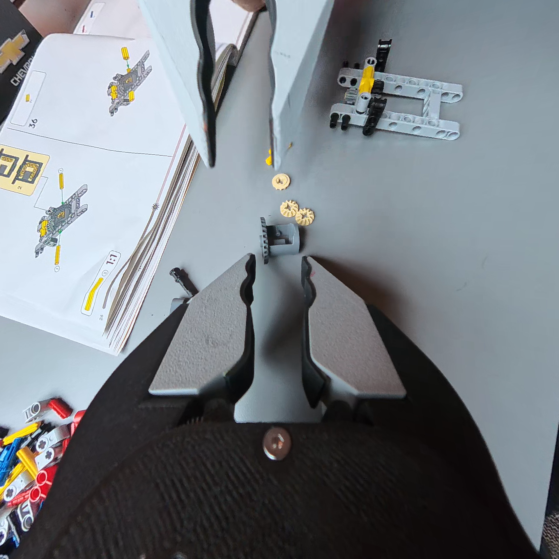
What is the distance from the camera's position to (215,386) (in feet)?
0.215

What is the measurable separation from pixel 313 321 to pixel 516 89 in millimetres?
228

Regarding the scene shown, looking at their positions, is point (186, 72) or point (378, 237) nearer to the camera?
point (186, 72)

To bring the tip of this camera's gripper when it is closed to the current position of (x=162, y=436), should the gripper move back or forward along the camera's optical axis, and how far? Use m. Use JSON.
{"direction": "back", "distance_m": 0.101}

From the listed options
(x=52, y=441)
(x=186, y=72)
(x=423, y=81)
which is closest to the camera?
(x=186, y=72)

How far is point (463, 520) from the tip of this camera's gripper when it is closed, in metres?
0.129

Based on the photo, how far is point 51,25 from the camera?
26.2cm

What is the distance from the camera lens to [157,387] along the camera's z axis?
6.4 cm

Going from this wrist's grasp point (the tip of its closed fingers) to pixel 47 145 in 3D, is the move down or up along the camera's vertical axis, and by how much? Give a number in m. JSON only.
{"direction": "up", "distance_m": 0.104}

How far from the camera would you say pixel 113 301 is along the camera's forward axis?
15.5cm

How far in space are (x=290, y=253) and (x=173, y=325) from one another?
0.088 metres

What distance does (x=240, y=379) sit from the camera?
72mm

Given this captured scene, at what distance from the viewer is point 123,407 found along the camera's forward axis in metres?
0.060

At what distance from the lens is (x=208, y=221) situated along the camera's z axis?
17.2 centimetres

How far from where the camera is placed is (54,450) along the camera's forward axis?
139 millimetres

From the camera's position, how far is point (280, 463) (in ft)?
0.155

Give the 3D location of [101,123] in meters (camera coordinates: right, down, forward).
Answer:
(-0.155, -0.136, 0.204)

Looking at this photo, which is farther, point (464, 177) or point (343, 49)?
point (343, 49)

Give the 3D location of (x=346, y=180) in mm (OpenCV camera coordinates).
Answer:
(48, -70, 166)

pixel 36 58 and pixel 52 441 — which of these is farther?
pixel 36 58

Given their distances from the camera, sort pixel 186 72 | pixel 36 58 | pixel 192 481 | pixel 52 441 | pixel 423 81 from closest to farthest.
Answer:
pixel 192 481
pixel 186 72
pixel 52 441
pixel 423 81
pixel 36 58

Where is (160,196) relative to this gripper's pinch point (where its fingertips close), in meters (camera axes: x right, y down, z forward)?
(-0.088, -0.046, 0.021)

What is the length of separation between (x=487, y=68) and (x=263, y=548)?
28.4 centimetres

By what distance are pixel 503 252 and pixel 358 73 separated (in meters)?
0.155

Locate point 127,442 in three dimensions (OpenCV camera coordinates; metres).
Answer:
(-0.035, 0.037, 0.053)

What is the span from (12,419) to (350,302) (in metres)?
0.229

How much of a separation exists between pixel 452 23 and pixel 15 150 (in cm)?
38.5
